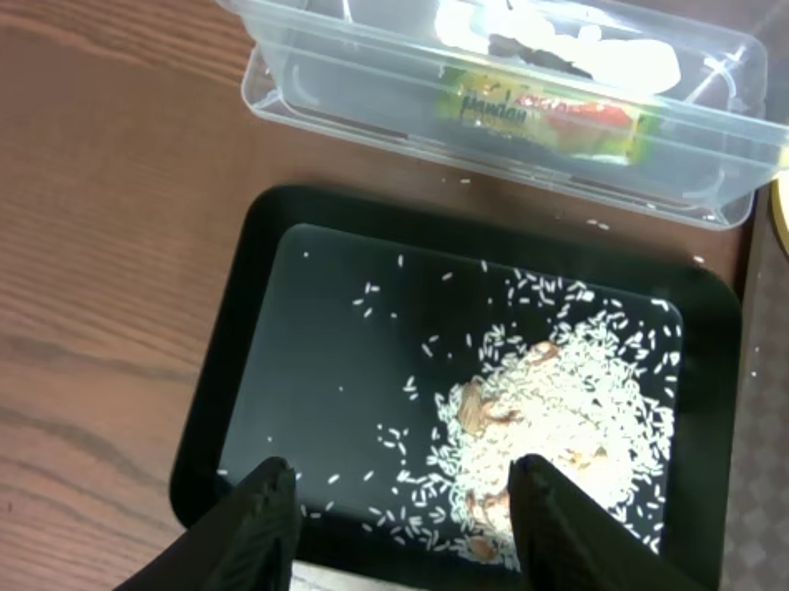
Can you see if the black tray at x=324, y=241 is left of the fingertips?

Yes.

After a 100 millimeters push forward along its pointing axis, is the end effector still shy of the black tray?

Yes.

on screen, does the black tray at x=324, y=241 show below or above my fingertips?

Above.

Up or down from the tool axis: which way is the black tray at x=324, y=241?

Down.

